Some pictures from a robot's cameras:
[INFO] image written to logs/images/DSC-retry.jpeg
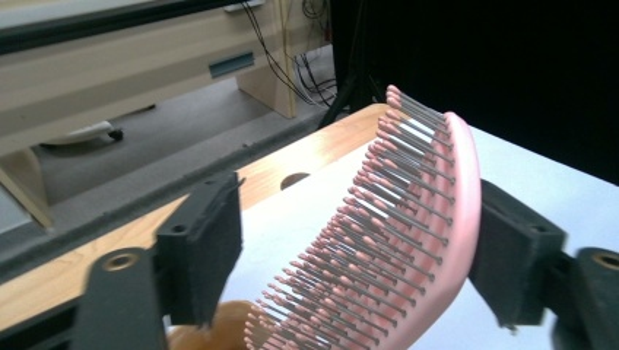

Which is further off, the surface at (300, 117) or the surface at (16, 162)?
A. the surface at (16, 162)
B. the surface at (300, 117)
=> B
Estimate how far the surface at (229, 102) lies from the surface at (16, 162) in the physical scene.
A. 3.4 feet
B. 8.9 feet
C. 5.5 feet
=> A
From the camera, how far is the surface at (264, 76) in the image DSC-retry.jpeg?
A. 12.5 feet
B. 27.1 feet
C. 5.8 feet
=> C
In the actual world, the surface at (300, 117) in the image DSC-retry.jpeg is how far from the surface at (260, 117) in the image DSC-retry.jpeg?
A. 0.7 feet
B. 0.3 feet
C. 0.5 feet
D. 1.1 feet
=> A
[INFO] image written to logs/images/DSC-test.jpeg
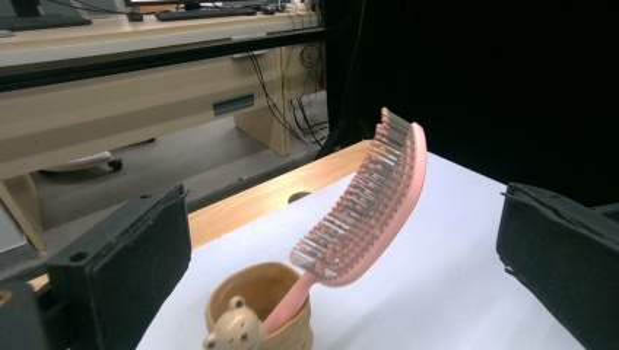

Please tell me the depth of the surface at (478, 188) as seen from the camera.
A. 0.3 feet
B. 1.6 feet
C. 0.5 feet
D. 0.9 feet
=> B
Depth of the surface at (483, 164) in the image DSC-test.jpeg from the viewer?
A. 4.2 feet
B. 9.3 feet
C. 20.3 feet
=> A
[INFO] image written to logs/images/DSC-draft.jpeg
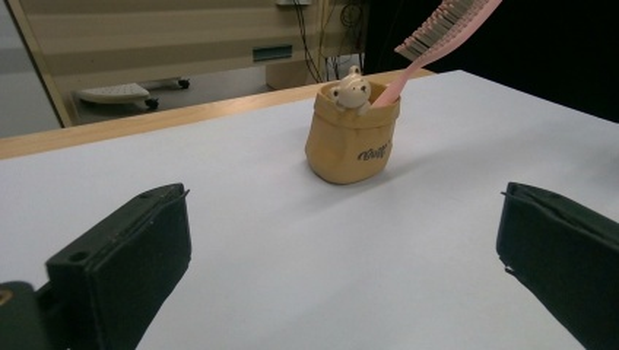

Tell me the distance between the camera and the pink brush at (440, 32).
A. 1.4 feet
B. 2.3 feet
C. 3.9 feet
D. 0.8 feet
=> D
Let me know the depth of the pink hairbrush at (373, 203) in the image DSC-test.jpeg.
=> 0.6 feet
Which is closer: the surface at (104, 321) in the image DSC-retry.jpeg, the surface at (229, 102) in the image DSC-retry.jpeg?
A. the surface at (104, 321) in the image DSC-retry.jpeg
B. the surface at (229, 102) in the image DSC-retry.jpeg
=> A
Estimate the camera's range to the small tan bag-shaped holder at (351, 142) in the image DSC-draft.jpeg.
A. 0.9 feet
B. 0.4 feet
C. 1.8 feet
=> A
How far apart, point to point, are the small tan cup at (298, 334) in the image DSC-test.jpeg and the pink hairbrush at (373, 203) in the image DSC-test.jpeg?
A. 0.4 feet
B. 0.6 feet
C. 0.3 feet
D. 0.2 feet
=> A
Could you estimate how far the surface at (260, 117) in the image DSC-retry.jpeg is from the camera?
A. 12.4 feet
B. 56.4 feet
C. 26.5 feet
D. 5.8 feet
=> D
